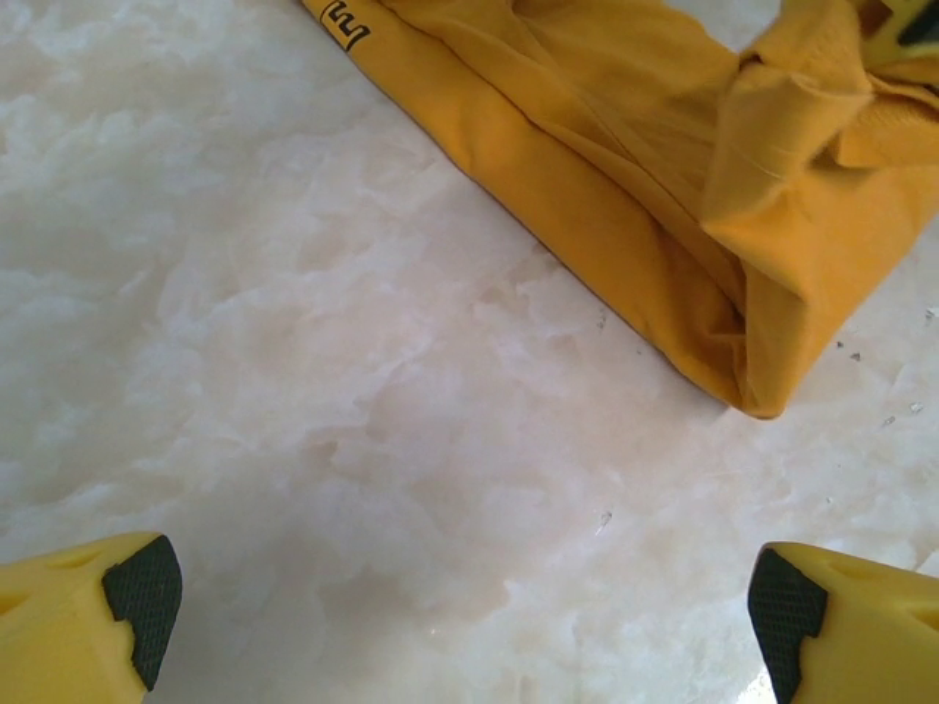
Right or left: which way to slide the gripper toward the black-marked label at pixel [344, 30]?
left
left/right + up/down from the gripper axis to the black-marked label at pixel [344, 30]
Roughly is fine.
0.06 meters left, then 0.09 meters up
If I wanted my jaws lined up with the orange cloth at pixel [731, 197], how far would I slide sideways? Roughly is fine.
0.08 meters right
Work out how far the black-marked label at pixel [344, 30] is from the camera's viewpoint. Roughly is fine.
roughly 0.30 meters
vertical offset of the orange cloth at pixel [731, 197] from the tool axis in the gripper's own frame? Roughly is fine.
0.04 meters up
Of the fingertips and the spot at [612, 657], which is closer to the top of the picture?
the fingertips
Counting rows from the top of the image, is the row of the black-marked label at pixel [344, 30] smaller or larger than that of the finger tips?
smaller
